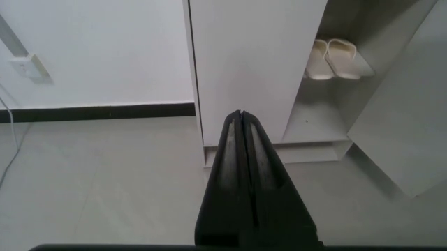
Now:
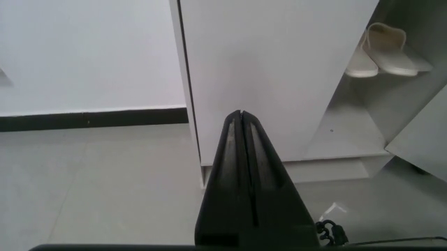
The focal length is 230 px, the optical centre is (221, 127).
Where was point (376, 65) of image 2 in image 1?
[331, 70]
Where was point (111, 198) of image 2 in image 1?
[132, 173]
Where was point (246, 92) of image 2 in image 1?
[237, 89]
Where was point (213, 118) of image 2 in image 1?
[214, 108]
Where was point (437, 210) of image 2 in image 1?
[388, 183]
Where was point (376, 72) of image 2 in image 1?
[331, 76]
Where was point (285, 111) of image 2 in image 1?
[265, 103]
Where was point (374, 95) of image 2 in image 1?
[341, 93]
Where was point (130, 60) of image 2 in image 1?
[149, 64]
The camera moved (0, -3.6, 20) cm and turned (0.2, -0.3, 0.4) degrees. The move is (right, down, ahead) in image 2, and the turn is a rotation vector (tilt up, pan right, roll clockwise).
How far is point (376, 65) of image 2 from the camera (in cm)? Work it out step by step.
Same point in image 1: (331, 70)
Lens distortion: small
Without the rotation = (331, 70) rotated by (-0.2, 0.3, -0.4) degrees = (332, 70)
Disparity in x = 332 - 376 = -44 px
Pixels from centre = 332 - 221 = 111 px
Depth = (focal length * move right - pixels from centre * move ahead) / disparity = (230 * 0 - 111 * 20) / (-44) = (0 - 2220) / (-44) = -2220 / (-44) = 50.5 cm
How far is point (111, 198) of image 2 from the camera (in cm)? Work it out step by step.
Same point in image 1: (132, 173)
Lens distortion: small
Without the rotation = (132, 173) rotated by (-0.2, 0.3, -0.4) degrees = (134, 174)
Disparity in y = 174 - 198 = -24 px
Pixels from centre = 174 - 127 = 47 px
Depth = (focal length * move down - pixels from centre * move ahead) / disparity = (230 * (-3.6) - 47 * 20) / (-24) = (-828 - 940) / (-24) = -1768 / (-24) = 73.7 cm
